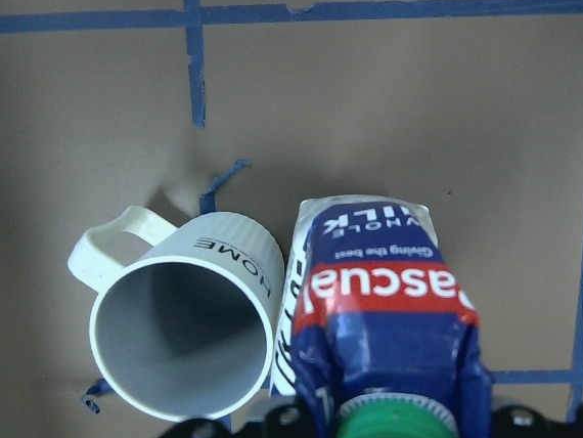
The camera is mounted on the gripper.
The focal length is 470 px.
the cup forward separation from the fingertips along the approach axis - 5 inches
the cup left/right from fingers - 4 inches to the left
